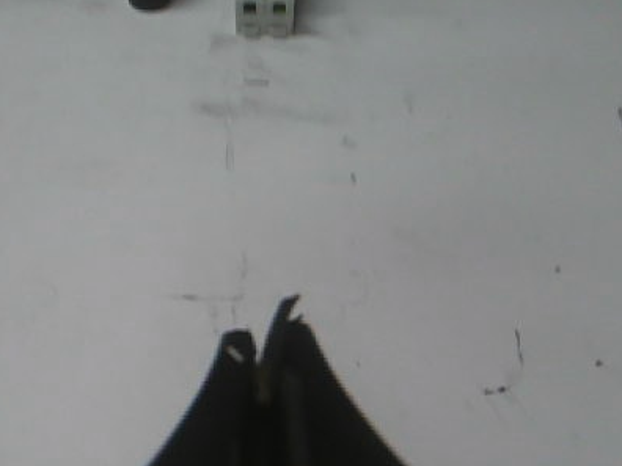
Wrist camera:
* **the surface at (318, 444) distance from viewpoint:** 8.2 cm.
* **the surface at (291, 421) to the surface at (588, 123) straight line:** 40.7 cm.
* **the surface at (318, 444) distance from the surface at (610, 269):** 34.4 cm.
